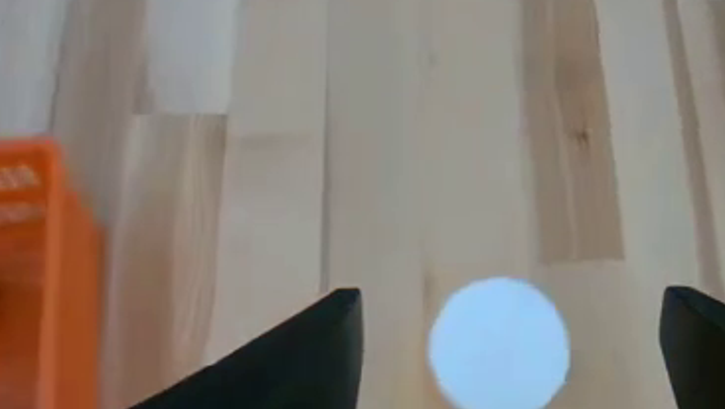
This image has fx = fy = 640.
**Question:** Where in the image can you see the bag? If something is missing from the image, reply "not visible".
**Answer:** not visible

